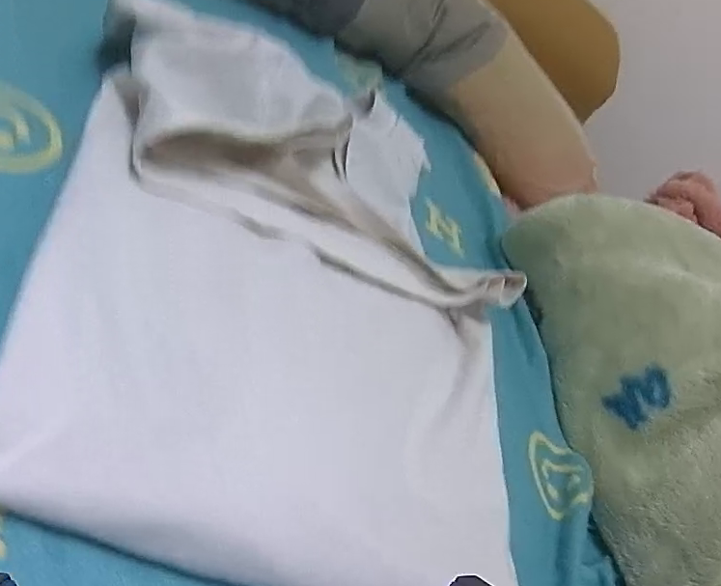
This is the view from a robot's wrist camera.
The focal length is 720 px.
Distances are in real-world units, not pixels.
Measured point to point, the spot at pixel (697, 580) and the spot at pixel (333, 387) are 29.3cm apart.
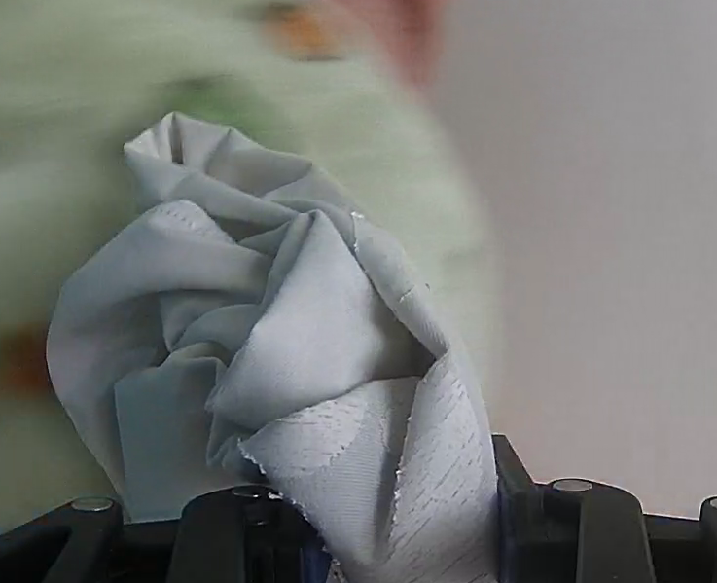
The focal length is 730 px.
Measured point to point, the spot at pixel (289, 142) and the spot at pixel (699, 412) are 45.8cm apart.
